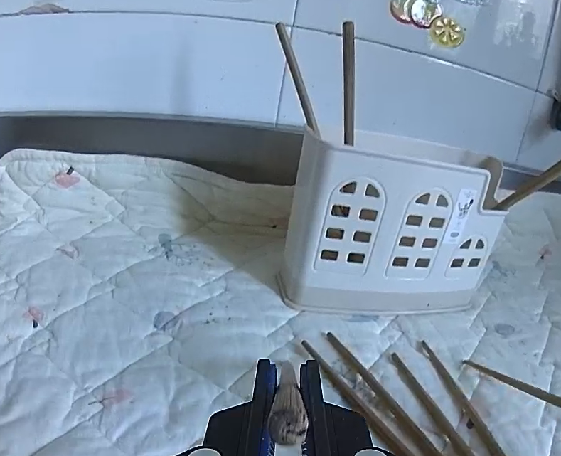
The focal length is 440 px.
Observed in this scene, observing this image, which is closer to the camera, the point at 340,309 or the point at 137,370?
the point at 137,370

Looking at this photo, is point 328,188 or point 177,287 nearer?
point 328,188

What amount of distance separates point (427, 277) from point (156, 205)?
0.276 meters

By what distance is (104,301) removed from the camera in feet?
1.071

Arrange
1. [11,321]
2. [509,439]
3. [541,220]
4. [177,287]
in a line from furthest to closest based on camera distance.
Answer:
[541,220]
[177,287]
[11,321]
[509,439]

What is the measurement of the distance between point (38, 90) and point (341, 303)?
14.95 inches

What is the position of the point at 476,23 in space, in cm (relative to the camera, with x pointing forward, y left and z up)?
(44.2, -22.8, 24.7)

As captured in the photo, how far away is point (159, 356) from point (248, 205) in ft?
0.684

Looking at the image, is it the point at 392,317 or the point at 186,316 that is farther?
the point at 392,317

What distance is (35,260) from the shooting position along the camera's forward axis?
357mm

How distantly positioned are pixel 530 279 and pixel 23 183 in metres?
0.595

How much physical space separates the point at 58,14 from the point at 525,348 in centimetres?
56.5

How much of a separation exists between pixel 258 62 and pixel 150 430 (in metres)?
0.360

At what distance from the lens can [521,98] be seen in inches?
19.48

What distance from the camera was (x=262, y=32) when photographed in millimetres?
421

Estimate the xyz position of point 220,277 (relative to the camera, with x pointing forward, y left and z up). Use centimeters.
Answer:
(38.8, 5.3, -4.3)

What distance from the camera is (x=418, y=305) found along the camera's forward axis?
381 millimetres

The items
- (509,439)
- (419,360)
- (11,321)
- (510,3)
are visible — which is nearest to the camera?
(509,439)

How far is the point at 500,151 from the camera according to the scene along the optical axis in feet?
1.729

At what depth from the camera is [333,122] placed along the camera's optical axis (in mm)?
478

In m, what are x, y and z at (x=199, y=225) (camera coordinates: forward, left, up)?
(0.456, 0.085, 0.003)

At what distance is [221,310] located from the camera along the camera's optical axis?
0.342 m

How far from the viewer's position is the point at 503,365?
328 millimetres
